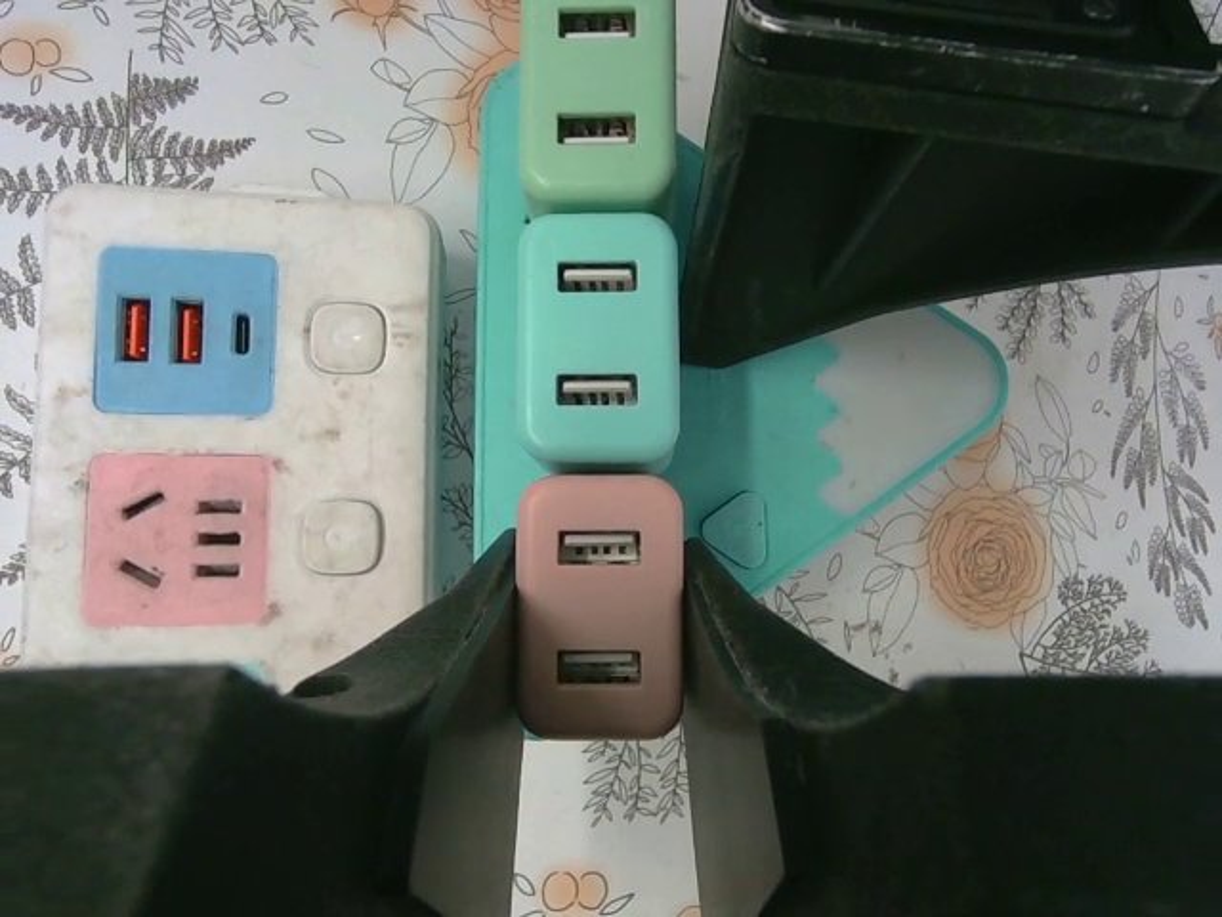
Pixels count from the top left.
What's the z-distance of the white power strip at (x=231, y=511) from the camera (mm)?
approximately 151 millimeters
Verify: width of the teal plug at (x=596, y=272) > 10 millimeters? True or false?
true
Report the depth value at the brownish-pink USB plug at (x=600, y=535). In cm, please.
approximately 11.7 centimeters
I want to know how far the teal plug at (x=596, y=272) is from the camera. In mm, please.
approximately 119 millimeters
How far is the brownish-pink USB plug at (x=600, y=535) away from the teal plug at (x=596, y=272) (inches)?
approximately 1.6 inches
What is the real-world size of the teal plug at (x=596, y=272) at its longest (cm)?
approximately 4.0 centimeters
